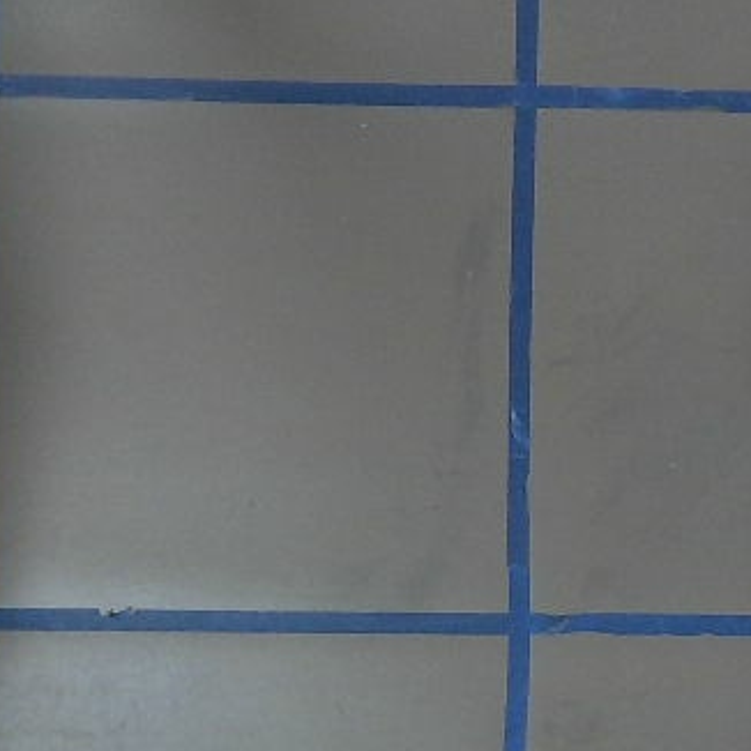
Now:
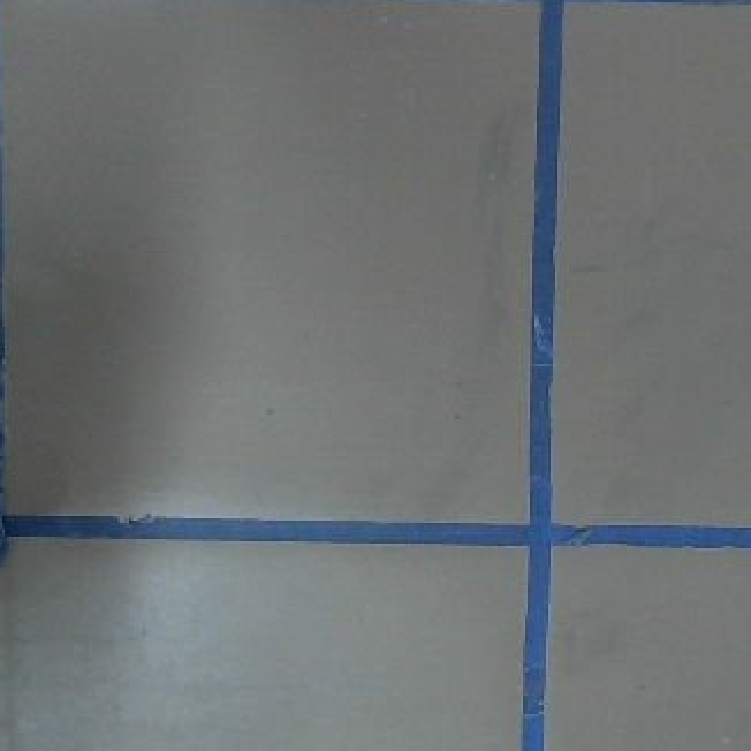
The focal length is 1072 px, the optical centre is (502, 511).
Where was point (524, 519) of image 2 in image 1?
[503, 608]
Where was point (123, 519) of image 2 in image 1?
[104, 611]
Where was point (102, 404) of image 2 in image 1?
[85, 497]
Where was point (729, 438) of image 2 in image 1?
[704, 527]
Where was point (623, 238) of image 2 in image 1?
[597, 333]
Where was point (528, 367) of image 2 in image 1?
[506, 458]
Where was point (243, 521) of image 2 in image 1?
[223, 613]
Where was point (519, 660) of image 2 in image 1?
[500, 749]
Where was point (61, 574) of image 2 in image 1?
[41, 667]
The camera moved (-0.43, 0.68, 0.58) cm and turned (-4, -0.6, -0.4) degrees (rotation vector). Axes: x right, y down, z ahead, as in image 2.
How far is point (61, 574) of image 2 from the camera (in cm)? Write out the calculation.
In image 1: (41, 667)
Lens distortion: small
With the camera's turn undone = (41, 667) rotated by (4, 0.6, 0.4) degrees = (57, 588)
Shift in y = 588 − 574 = 14 px
Pixels from centre = 588 − 511 = 77 px
Depth = (focal length × move down − pixels from centre × move ahead) ÷ shift = (1072 × 0.68 − 77 × 0.58) ÷ 14 = (728.96 − 44.66) ÷ 14 = 684.3 ÷ 14 = 48.9 cm
